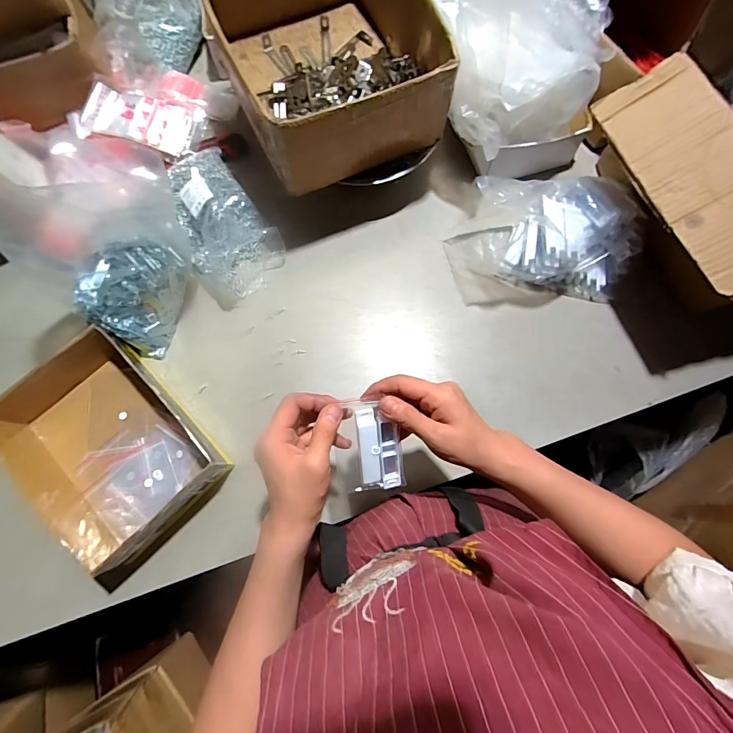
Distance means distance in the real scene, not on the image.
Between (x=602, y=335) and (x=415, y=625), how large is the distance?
1.675 ft

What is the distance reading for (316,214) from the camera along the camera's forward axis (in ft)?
2.320

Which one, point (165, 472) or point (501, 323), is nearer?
point (165, 472)

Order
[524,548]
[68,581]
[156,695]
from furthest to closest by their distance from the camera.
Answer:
[156,695]
[68,581]
[524,548]

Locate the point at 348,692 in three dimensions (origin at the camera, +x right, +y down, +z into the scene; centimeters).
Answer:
(-1.1, 19.0, 22.8)

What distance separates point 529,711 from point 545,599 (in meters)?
0.058

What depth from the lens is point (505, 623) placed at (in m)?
0.218

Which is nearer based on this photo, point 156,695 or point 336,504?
point 336,504

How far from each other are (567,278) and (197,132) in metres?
0.628

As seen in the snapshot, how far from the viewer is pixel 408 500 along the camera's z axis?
1.427 feet

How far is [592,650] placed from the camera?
0.197 meters

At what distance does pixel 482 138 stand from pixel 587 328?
31.7 cm

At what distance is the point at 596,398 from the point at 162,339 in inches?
24.86

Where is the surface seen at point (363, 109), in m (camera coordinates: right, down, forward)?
(-0.004, -0.301, 0.458)

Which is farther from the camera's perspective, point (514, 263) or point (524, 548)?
point (514, 263)

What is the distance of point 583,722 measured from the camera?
0.178 m

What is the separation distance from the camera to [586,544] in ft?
1.234

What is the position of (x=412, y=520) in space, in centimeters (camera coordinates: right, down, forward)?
(4.7, 15.9, 40.5)

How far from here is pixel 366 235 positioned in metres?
0.602

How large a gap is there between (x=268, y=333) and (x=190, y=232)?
0.587 feet

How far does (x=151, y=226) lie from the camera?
2.000 feet

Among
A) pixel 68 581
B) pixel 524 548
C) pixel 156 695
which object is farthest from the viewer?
pixel 156 695

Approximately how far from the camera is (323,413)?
14.85 inches
